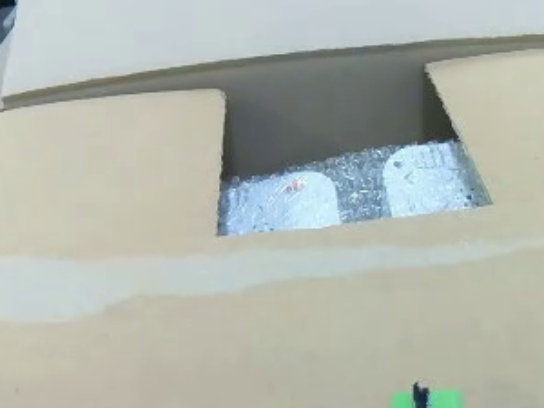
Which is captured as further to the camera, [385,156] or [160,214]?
[385,156]

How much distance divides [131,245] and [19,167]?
8.8 centimetres

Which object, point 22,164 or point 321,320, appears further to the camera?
point 22,164

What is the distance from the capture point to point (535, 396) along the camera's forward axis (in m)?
0.160

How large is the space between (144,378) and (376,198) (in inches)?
5.25

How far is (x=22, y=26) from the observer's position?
1.125 feet

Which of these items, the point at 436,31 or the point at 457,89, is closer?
the point at 457,89

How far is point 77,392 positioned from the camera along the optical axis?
0.181 m

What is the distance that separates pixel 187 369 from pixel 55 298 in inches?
2.31

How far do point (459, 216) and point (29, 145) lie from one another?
19.7cm

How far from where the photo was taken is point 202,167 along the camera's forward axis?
0.863 ft

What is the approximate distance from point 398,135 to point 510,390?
0.686ft

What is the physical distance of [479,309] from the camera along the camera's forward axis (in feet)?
0.612

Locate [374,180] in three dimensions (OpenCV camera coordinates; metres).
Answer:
(0.045, -0.010, 0.285)

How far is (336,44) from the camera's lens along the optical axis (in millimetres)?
321

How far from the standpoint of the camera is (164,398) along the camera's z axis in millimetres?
176

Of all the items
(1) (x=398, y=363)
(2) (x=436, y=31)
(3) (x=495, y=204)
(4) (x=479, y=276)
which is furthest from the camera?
(2) (x=436, y=31)

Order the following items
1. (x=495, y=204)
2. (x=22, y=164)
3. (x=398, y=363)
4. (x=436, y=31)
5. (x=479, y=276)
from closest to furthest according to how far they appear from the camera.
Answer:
(x=398, y=363), (x=479, y=276), (x=495, y=204), (x=22, y=164), (x=436, y=31)

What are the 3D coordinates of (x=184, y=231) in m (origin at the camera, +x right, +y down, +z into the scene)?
(-0.032, 0.009, 0.233)

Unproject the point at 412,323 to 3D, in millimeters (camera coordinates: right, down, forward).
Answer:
(41, 35, 186)

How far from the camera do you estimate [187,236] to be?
230mm

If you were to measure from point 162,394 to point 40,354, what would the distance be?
45mm

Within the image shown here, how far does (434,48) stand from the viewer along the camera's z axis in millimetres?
318
